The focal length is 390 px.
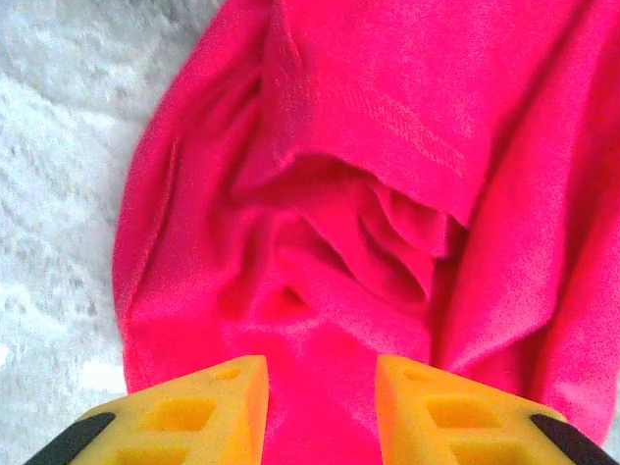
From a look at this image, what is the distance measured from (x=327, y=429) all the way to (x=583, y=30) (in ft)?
0.601

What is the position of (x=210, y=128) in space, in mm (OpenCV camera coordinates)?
(-30, -32, 116)

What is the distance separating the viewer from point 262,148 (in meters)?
0.111

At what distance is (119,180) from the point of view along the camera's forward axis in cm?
12.0

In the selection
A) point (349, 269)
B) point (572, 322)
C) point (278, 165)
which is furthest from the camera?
point (572, 322)

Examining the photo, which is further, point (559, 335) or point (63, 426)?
point (559, 335)

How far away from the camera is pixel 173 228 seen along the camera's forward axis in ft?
0.369

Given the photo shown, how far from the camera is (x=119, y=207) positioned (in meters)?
0.121

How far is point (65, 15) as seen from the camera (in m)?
0.107

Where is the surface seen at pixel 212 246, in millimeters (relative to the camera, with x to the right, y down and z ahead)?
(-28, 4, 112)

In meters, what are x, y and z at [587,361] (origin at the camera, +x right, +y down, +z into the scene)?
(0.117, 0.054, 0.159)

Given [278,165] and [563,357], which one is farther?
[563,357]

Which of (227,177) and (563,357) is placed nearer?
(227,177)

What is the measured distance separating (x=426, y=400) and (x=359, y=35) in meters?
0.093

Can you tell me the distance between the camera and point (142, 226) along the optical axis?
0.113 m

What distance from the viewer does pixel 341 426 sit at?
16.5 cm

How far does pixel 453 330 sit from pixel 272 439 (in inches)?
3.23

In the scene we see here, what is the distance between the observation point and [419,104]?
0.120 metres

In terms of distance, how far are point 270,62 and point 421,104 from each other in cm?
4.8

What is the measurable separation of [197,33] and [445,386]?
12.0 centimetres

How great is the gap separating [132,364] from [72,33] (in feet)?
0.318

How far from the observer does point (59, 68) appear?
0.356ft

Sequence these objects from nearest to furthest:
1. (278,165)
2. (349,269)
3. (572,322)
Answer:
1. (278,165)
2. (349,269)
3. (572,322)
